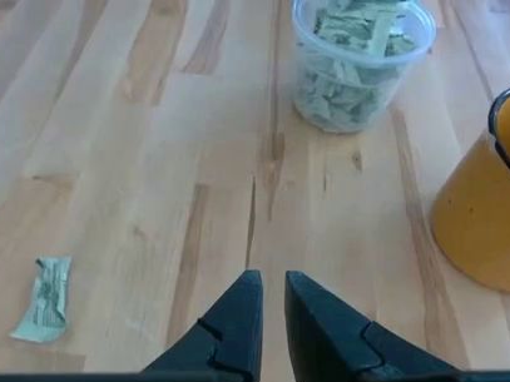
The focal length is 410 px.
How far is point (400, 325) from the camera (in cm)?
26.1
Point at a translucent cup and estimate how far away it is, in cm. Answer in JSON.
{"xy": [343, 73], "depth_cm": 29.1}
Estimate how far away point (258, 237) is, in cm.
28.9
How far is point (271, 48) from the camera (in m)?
0.411
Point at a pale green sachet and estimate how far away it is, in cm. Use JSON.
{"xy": [43, 323], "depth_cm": 24.0}
